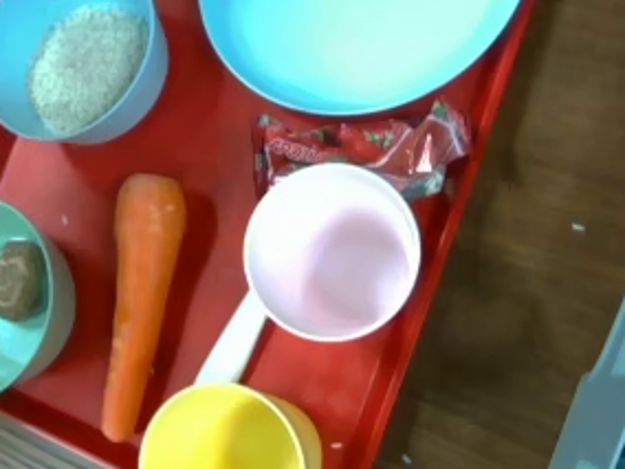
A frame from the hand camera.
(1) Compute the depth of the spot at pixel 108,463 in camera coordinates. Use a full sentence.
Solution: The spot at pixel 108,463 has a depth from the camera of 38.7 cm.
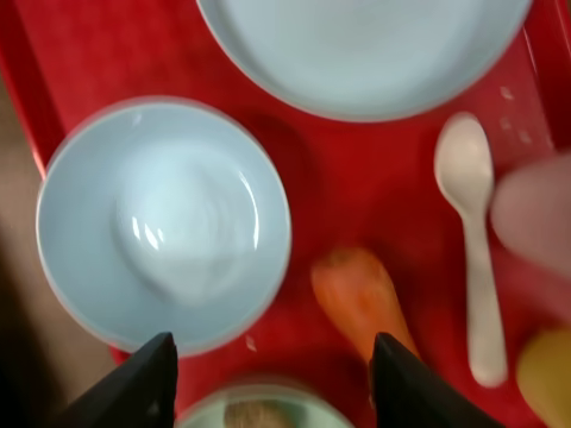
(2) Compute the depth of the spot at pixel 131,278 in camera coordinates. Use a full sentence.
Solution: The spot at pixel 131,278 has a depth from the camera of 21.0 cm.
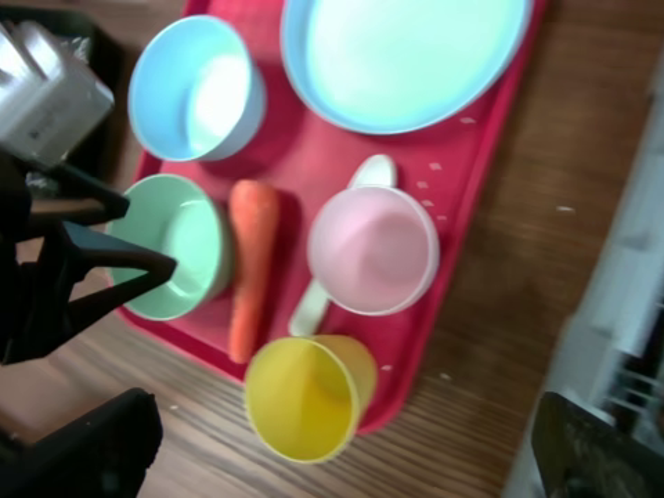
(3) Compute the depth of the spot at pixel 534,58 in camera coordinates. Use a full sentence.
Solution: The spot at pixel 534,58 has a depth from the camera of 31.3 cm.
